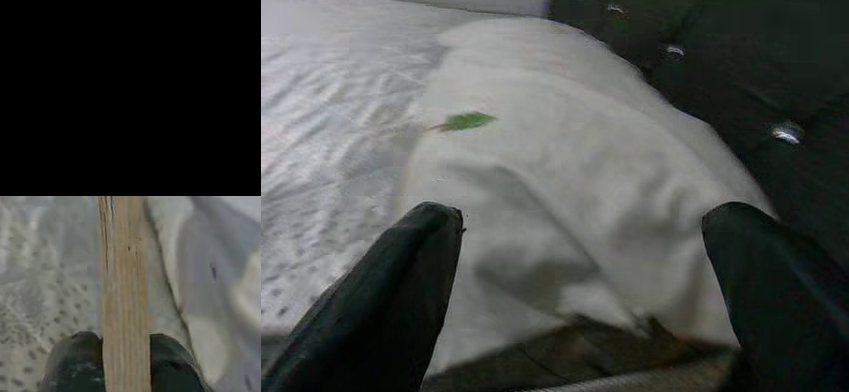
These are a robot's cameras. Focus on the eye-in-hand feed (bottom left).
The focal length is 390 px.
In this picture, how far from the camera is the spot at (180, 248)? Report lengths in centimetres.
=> 53.5 cm.
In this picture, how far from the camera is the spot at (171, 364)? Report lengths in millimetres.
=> 67 mm.
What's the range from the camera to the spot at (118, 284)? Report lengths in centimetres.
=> 6.7 cm.
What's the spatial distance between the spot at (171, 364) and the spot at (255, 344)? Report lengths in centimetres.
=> 32.8 cm.
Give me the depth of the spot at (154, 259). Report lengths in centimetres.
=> 57.6 cm.
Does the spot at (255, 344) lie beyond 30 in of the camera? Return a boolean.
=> False
